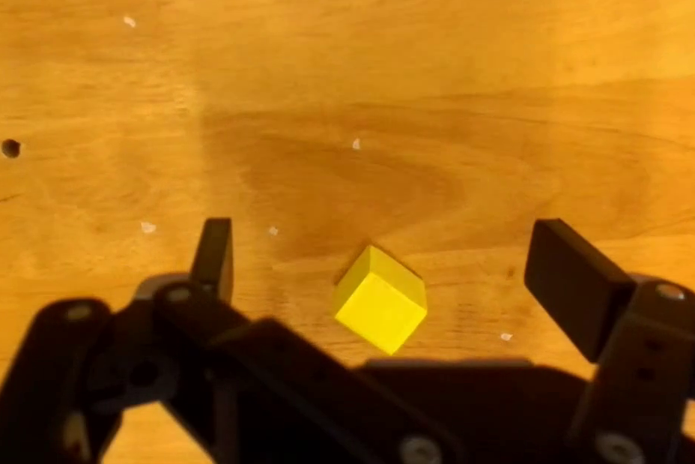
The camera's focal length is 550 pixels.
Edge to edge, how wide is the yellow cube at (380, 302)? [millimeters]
I'd estimate 41 mm.
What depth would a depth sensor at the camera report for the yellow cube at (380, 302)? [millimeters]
Somewhere near 246 mm.
